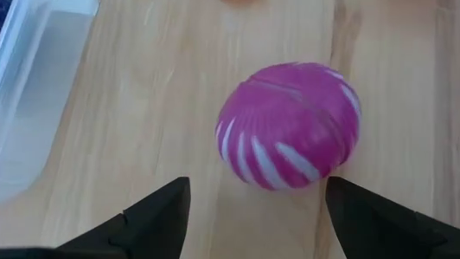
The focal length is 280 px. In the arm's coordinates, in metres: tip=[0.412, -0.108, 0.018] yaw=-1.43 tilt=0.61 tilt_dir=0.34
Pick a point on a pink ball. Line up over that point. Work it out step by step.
Pink ball: at (287, 130)
Where the gripper would land: (260, 191)
Offset right in the picture ~ 0.010 m
Offset up in the picture ~ 0.017 m
Picture right, in the arm's axes = (cos(yaw), sin(yaw)) = (cos(-1.43), sin(-1.43)) = (0.140, -0.990)
Picture up, in the arm's axes = (-sin(yaw), cos(yaw)) = (0.990, 0.140)
Move = offset right * picture right + offset up * picture up = 0.010 * (0.140, -0.990) + 0.017 * (0.990, 0.140) = (0.018, -0.008) m
Target = tip + move = (0.412, -0.108) + (0.018, -0.008) = (0.430, -0.116) m
Length of the move = sqrt(0.018**2 + (-0.008)**2) = 0.01970 m
Lined up before the move (within 0.02 m)? 0.01970 < 0.02, so yes
